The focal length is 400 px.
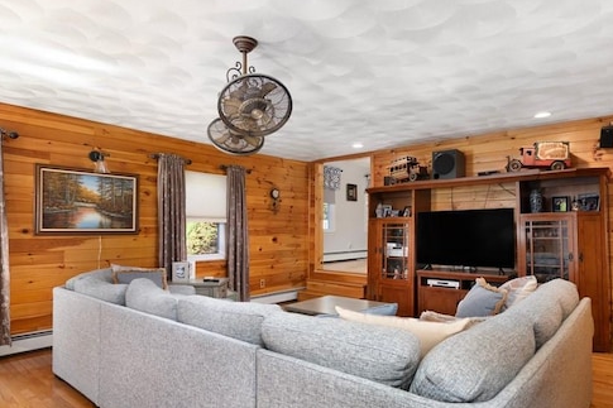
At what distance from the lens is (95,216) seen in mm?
4516

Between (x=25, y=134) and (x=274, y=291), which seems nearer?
(x=25, y=134)

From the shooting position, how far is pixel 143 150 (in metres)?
4.98

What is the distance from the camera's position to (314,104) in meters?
3.90

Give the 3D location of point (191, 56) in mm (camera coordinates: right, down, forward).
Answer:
(-798, -1032, 2915)

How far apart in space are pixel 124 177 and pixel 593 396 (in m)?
4.95

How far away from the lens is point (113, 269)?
384cm

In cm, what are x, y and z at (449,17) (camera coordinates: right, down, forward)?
(82, -106, 227)

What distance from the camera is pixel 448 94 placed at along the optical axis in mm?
3526

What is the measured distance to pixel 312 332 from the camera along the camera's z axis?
1.51m

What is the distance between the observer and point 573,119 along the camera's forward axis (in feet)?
13.7

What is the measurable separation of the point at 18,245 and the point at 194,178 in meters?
2.04

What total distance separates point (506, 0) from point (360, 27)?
80 cm

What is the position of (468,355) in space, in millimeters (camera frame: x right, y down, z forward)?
(504, 472, 1178)

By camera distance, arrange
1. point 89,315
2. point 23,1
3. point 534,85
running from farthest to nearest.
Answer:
1. point 534,85
2. point 89,315
3. point 23,1

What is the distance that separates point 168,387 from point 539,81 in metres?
3.42

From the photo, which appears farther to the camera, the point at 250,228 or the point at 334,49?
the point at 250,228

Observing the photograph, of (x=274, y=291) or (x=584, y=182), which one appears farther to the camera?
(x=274, y=291)

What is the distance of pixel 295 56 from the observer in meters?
2.85

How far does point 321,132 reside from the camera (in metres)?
4.92

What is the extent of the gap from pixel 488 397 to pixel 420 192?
4.33m

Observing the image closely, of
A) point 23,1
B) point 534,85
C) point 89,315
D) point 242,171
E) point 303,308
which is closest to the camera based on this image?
point 23,1

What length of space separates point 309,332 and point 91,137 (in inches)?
159
